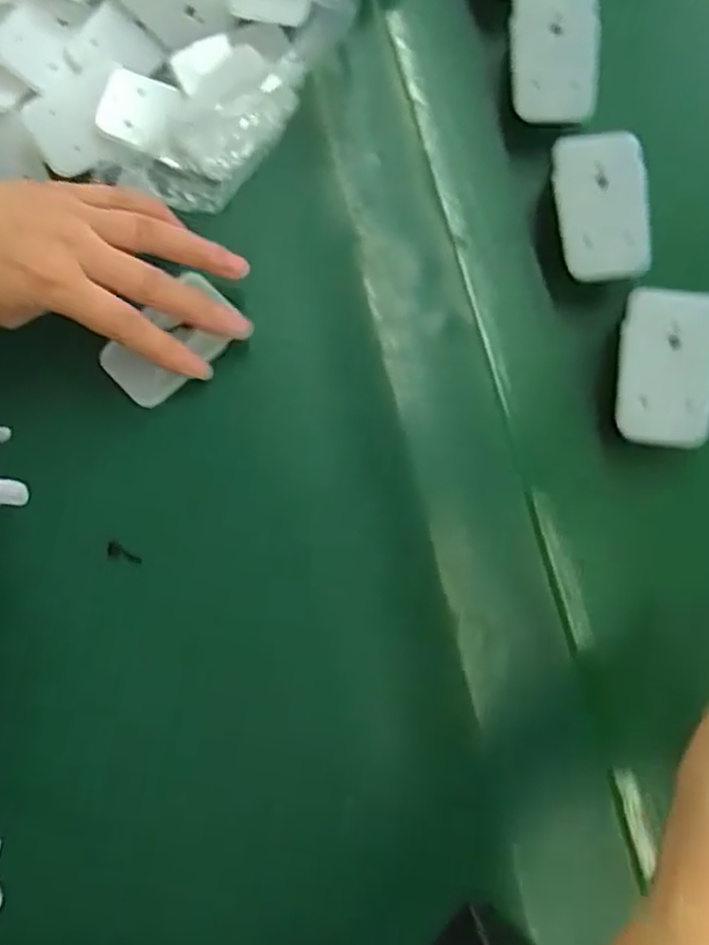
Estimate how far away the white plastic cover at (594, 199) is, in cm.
36.8
